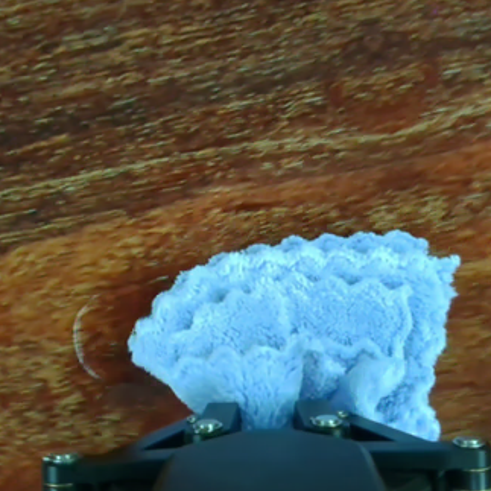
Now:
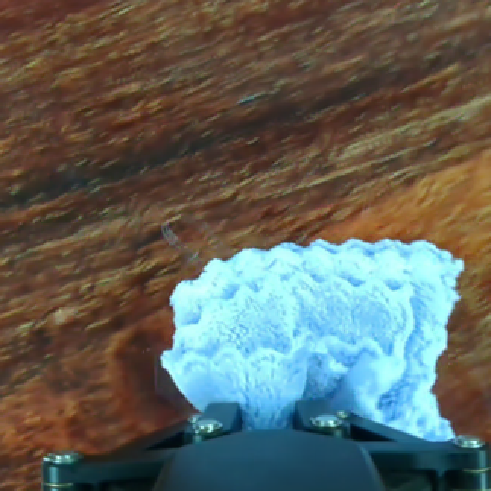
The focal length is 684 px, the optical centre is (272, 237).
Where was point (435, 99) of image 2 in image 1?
[39, 168]
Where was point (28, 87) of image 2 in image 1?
out of view
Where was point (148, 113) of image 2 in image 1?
out of view
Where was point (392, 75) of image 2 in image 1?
out of view
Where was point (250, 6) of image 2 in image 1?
out of view
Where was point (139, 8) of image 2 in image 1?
out of view
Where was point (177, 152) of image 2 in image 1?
out of view
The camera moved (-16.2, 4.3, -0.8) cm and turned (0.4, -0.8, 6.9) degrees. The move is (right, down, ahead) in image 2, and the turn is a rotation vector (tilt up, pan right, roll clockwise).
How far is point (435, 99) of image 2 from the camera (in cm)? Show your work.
Match in image 1: (39, 168)
Lens distortion: small
Corrected for the turn = (39, 168) rotated by (-0.4, 0.8, -6.9) degrees = (43, 201)
Parallax in x = 43 - 435 = -392 px
Pixels from centre = 43 - 272 = -229 px
Depth = (focal length × move right - pixels from centre × move ahead) / parallax = (684 × (-16.2) - (-229) × (-0.8)) / (-392) = (-11080.8 - 183.2) / (-392) = -11264 / (-392) = 28.7 cm
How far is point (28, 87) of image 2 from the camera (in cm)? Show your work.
Match in image 1: out of view, so can't triangulate
Depth by eye ≈ 28.3 cm
